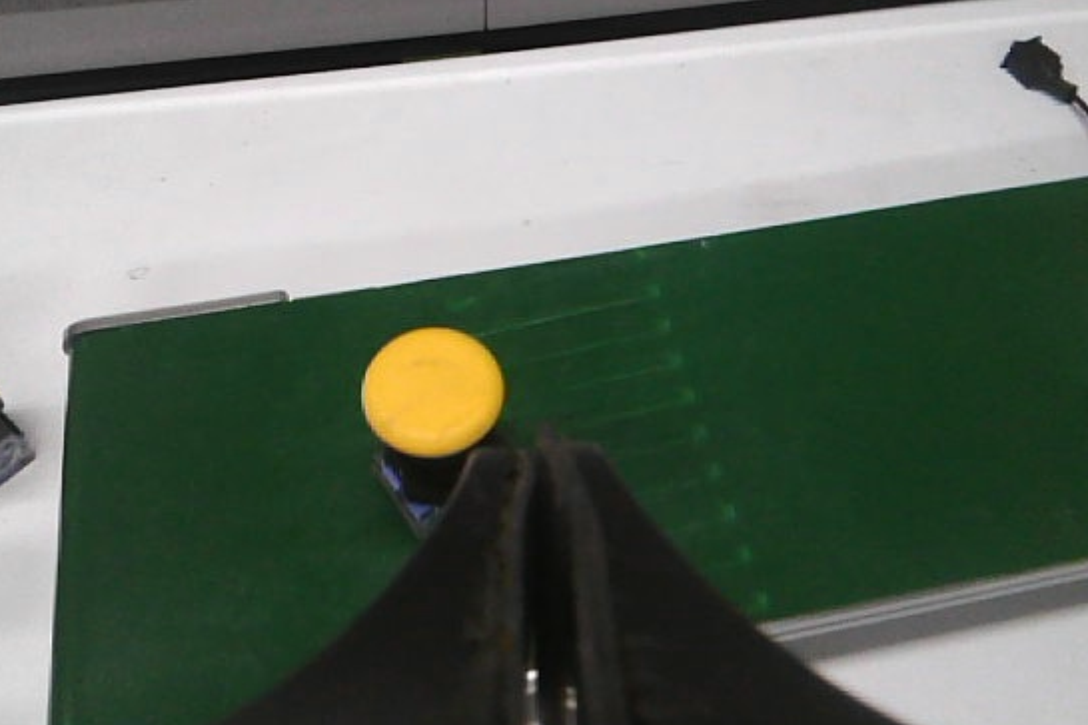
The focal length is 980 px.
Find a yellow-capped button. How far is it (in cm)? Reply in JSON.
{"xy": [434, 390], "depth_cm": 27.9}
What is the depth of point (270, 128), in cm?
49.6
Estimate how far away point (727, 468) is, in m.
0.33
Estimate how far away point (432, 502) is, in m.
0.31
